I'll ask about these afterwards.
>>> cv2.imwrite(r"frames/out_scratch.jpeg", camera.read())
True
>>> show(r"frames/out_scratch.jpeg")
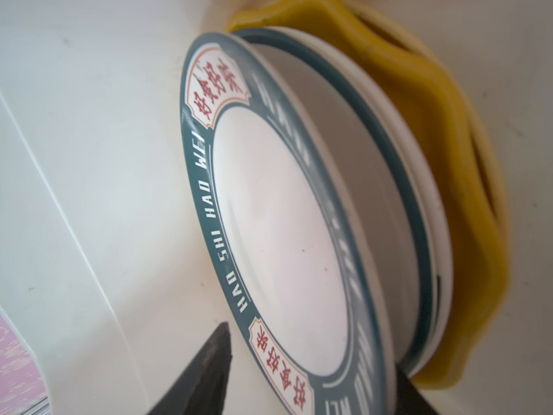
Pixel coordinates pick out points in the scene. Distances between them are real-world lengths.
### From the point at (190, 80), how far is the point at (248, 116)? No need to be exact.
4cm

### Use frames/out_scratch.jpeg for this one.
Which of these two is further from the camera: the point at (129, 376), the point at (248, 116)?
the point at (129, 376)

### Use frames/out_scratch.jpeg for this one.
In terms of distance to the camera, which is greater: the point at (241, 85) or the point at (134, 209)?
the point at (134, 209)

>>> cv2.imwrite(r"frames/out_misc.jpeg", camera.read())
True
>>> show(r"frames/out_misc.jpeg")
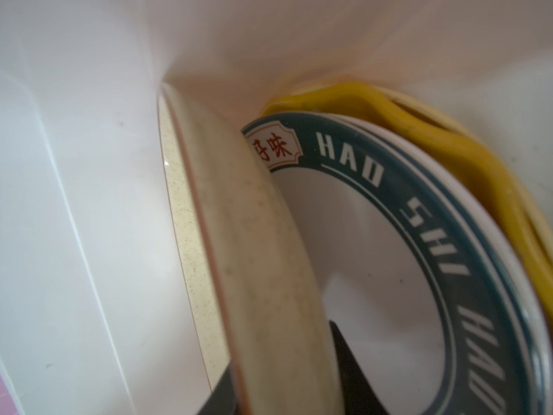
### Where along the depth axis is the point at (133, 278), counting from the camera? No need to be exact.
18cm

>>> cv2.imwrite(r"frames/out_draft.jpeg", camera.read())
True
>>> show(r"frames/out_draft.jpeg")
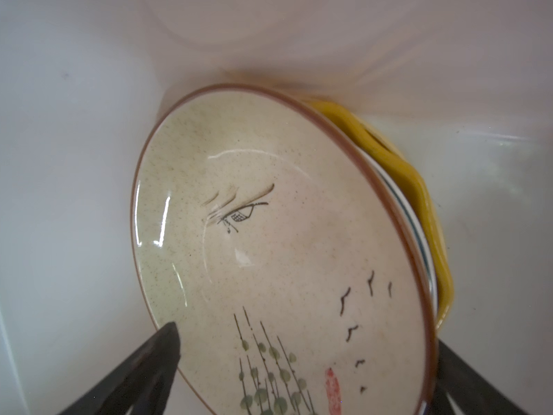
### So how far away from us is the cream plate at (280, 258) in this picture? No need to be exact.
12cm

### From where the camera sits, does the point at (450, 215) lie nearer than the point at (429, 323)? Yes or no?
no

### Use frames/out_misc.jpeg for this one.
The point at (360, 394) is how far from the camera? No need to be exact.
6cm

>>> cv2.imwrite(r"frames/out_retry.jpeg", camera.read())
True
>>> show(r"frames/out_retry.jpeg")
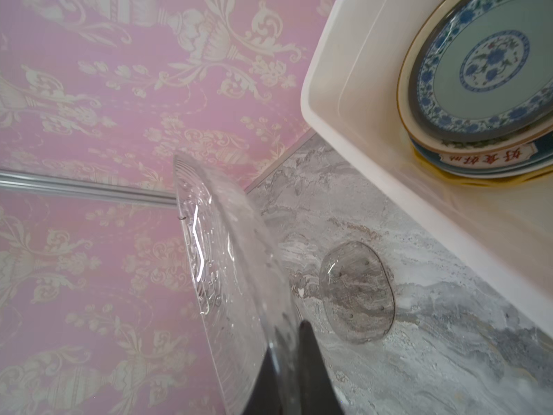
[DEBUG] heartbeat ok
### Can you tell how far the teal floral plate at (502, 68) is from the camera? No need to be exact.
21cm

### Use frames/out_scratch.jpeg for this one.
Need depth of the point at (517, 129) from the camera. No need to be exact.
7cm

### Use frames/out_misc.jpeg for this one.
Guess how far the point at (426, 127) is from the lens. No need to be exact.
7cm

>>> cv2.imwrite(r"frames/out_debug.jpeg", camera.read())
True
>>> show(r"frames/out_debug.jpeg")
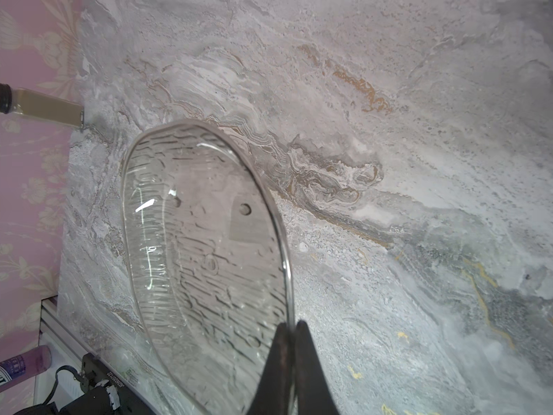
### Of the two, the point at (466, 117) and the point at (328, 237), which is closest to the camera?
the point at (466, 117)

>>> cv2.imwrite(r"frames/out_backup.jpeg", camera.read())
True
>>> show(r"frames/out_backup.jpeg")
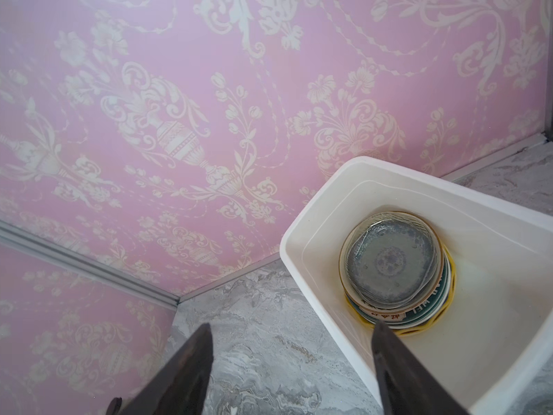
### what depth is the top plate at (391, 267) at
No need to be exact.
40cm

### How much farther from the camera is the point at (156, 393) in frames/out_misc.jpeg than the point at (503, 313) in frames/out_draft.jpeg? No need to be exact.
6cm

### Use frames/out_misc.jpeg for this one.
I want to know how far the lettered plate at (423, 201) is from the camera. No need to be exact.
6cm

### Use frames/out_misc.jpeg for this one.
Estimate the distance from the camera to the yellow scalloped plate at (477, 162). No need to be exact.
7cm

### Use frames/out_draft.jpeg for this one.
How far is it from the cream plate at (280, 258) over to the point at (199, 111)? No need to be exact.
8cm

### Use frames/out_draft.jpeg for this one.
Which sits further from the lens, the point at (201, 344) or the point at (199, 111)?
the point at (201, 344)

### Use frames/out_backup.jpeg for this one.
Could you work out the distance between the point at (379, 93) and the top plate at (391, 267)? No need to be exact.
28cm

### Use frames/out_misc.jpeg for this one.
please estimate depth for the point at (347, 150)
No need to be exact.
8cm

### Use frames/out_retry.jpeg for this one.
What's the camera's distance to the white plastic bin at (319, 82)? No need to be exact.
27cm

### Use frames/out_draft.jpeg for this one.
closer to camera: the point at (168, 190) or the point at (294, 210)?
the point at (294, 210)

